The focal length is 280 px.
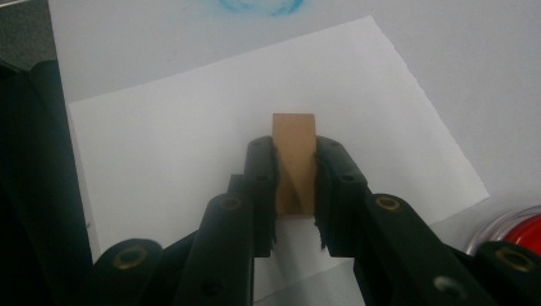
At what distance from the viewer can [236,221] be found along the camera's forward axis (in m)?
0.066

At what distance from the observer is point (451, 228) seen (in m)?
0.110

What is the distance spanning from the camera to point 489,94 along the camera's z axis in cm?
12.9

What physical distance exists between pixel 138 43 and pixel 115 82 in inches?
0.88

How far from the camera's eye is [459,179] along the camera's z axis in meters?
0.116

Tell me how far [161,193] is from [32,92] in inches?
3.77

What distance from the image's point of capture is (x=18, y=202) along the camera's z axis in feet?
0.388

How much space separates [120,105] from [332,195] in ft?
0.330

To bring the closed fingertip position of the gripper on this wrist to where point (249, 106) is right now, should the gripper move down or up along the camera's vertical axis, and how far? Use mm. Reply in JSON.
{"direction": "up", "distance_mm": 27}

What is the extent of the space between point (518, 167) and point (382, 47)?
0.262 feet

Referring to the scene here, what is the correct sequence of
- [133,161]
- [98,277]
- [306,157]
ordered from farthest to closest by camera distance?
[133,161]
[306,157]
[98,277]

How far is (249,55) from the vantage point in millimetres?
131

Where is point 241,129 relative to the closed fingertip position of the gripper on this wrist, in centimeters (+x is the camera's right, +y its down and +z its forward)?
(-2.1, -1.7, 0.7)

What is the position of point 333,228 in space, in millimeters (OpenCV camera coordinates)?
(18, 21, 78)

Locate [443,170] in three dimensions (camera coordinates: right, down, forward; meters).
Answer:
(0.073, 0.007, 0.117)

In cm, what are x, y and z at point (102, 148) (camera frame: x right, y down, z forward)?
(-7.0, -0.2, 11.6)

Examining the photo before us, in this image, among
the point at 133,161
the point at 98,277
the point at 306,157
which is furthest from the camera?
the point at 133,161

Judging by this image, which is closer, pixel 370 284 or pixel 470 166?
pixel 370 284

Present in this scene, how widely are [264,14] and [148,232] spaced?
11.5 cm

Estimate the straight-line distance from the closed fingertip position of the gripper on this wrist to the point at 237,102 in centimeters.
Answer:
3.9

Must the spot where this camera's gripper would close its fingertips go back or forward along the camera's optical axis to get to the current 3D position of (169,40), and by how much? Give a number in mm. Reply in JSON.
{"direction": "forward", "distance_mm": 21}

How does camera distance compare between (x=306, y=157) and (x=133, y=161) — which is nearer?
(x=306, y=157)

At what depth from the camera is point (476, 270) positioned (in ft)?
0.198

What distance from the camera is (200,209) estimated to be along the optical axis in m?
0.109

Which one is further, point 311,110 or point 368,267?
point 311,110

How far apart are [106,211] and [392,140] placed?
0.398 feet

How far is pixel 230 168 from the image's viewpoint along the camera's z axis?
114 millimetres
